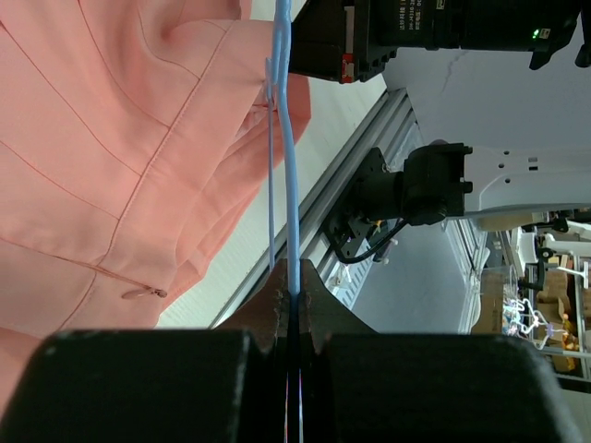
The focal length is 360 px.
camera to the point at x=472, y=323 distance pls
I need it in cm.
Answer:
Roughly 93.0 centimetres.
camera to the point at x=223, y=37 distance pls
I need it in cm.
Answer:
Roughly 24.9 centimetres.
camera to the point at x=59, y=329 distance pls
I need it in cm.
Answer:
Roughly 17.5 centimetres.
camera to the point at x=215, y=264 distance pls
I need it in cm.
Answer:
Roughly 32.9 centimetres.
camera to the point at x=136, y=312 distance pls
I need it in cm.
Answer:
Roughly 19.3 centimetres.
camera to the point at x=503, y=308 distance pls
I need it in cm.
Answer:
Roughly 111.2 centimetres.
How far off is the point at x=489, y=309 from whoever took this picture, in cm?
Answer:
Roughly 112.2 centimetres.
